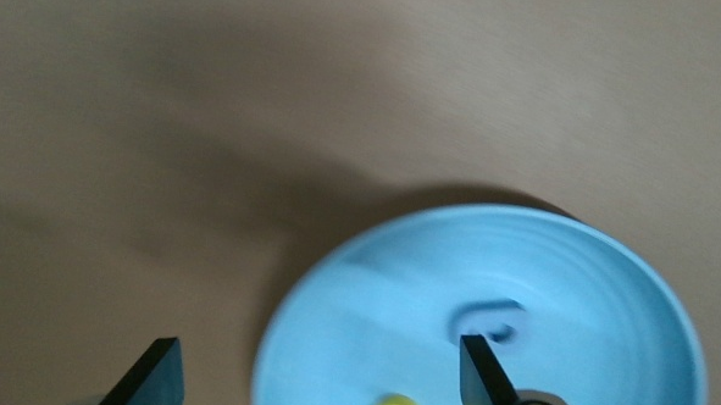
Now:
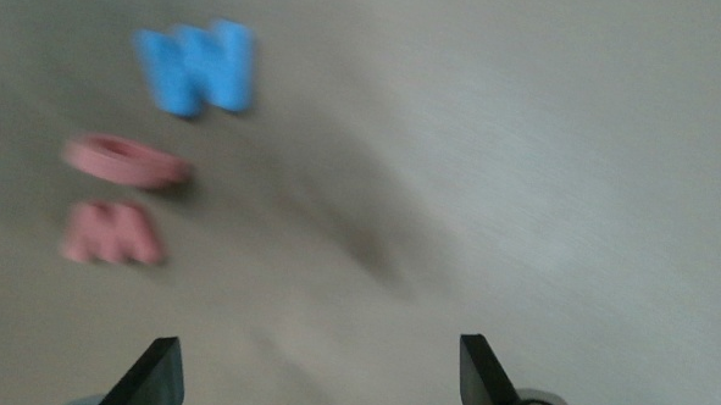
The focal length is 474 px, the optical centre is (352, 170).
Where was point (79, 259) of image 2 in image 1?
out of view
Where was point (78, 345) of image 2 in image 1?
out of view
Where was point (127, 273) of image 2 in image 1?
out of view
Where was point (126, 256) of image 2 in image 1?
out of view
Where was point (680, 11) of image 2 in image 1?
out of view
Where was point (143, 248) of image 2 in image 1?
out of view
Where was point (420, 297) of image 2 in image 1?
out of view
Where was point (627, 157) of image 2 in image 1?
out of view
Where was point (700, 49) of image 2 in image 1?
out of view
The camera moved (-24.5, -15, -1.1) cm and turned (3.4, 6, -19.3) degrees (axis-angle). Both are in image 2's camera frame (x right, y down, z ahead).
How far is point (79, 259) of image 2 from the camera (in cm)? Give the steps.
Same point in image 1: out of view, so can't triangulate
Depth by eye: about 19.3 cm
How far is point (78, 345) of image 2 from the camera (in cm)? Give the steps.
Same point in image 1: out of view, so can't triangulate
Depth by eye: about 20.4 cm
